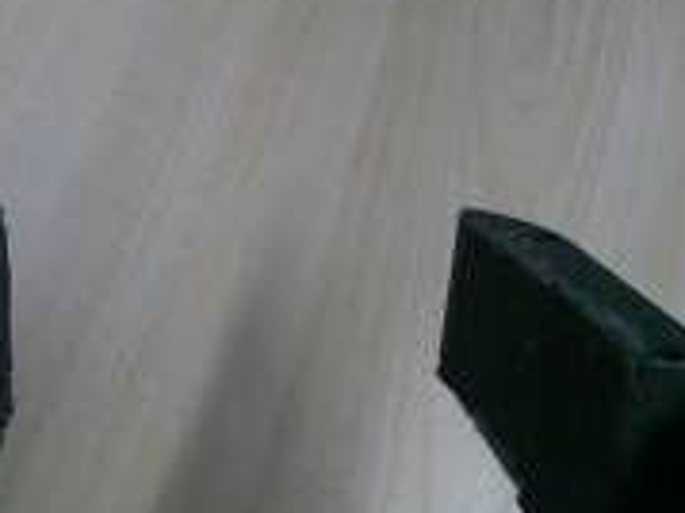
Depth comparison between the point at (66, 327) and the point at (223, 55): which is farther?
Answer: point at (223, 55)
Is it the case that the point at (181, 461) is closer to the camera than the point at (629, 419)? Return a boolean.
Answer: False
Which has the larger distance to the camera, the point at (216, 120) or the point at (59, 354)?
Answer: point at (216, 120)
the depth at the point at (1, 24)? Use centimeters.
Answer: 19.6
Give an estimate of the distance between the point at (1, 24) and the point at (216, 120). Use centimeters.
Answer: 6.1
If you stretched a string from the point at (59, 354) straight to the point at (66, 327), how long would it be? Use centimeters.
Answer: 0.6
